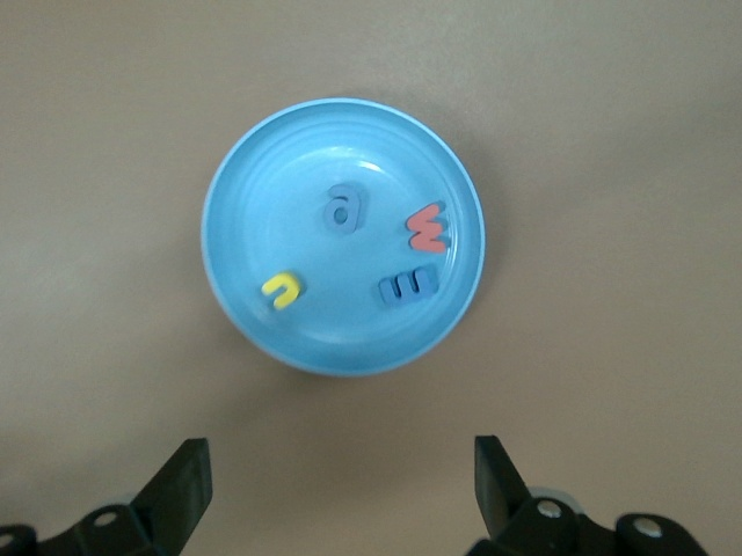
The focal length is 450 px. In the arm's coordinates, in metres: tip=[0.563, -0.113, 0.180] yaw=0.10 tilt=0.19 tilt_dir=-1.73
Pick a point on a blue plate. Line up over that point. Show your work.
Blue plate: at (343, 286)
Where the gripper would land: (368, 285)
Gap right in the picture ≈ -0.018 m
Gap up in the picture ≈ -0.001 m
Picture right, in the arm's axes = (cos(yaw), sin(yaw)) = (cos(0.10), sin(0.10)) = (0.995, 0.100)
Picture up, in the arm's axes = (-sin(yaw), cos(yaw)) = (-0.100, 0.995)
Move = gap right × picture right + gap up × picture up = -0.018 × (0.995, 0.100) + (-0.001) × (-0.100, 0.995) = (-0.018, -0.003) m
New position = tip + move = (0.563, -0.113) + (-0.018, -0.003) = (0.545, -0.116) m
Length of the move = √((-0.018)² + (-0.003)²) = 0.018 m
Lined up already (within 0.02 m)? 0.018 < 0.02, so yes
